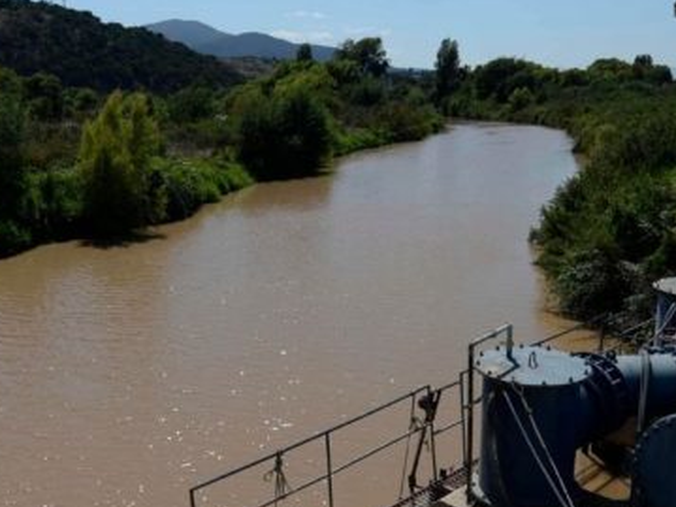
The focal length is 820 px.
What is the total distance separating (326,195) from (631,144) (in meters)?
14.9

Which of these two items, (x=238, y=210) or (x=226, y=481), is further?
(x=238, y=210)

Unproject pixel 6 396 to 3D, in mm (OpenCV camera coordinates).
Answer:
(-4985, 2152, 12464)

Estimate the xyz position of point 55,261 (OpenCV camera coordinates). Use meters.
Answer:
(-7.45, 0.20, 21.83)

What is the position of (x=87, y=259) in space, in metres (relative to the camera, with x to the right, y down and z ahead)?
(-6.69, 0.15, 22.09)

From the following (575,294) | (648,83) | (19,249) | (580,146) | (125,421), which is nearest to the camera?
(125,421)

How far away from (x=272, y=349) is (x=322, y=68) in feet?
211

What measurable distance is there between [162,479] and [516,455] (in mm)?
5157

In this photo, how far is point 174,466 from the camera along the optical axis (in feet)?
33.0

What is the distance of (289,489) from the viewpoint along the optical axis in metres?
9.17

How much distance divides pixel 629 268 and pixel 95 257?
46.8ft

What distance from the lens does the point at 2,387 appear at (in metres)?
12.9

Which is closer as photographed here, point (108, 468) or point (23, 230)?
point (108, 468)

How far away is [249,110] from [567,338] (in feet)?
87.8

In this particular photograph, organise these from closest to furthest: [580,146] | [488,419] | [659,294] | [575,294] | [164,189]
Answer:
[488,419], [659,294], [575,294], [164,189], [580,146]

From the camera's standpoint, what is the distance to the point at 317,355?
45.4 feet

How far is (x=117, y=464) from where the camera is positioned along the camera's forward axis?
1014 cm

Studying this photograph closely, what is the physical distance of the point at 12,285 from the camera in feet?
63.7

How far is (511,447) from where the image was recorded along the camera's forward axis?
602cm

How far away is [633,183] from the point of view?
1621 cm

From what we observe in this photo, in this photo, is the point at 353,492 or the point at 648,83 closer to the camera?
the point at 353,492

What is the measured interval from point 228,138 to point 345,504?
31.0m

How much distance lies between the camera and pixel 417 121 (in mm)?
62134
